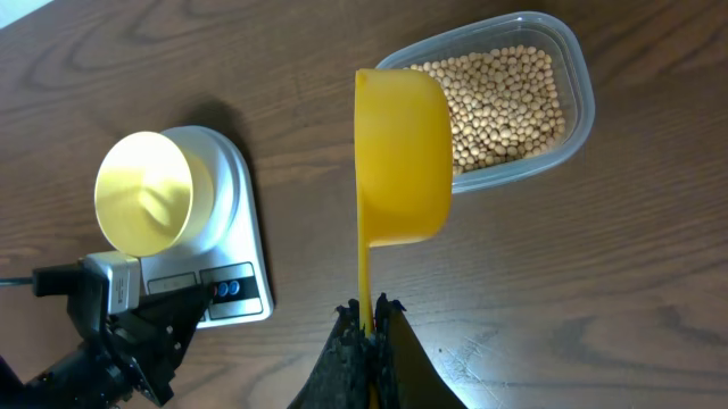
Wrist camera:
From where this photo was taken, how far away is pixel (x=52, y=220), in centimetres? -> 49.5 cm
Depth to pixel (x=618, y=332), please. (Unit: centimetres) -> 29.9 cm
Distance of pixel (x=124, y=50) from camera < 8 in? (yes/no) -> no
